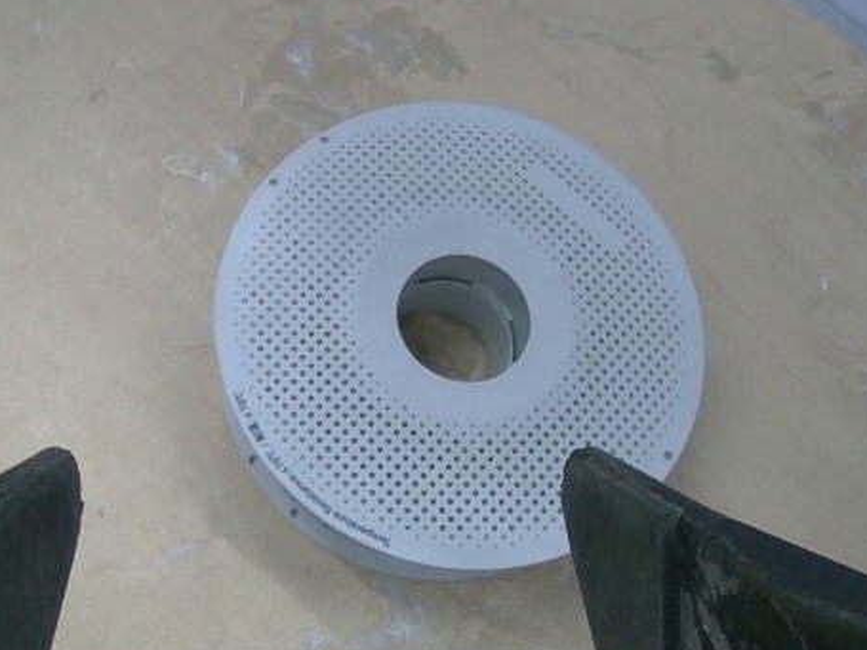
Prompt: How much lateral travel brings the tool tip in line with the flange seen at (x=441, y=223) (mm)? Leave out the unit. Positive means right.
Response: 48

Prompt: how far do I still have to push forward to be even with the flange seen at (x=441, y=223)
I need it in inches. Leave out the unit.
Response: 7.2

